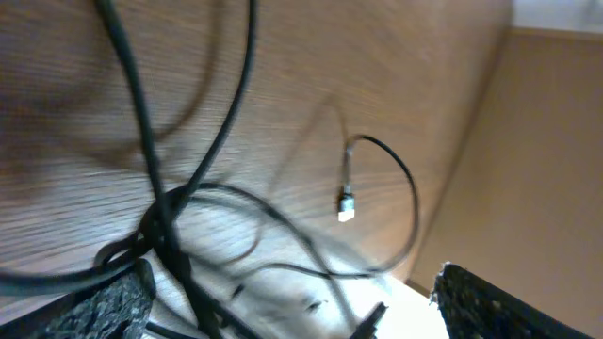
Along the camera's viewing axis, the spot at (238, 217) is 0.174 metres out.
In the real scene, the spot at (378, 151) and the spot at (244, 243) are separated by 0.186 metres, point to point.
The segment joining the spot at (340, 261) and the spot at (414, 275) has a length of 0.734 metres.
Judging by eye, the spot at (414, 275) is 0.971 metres from the camera.
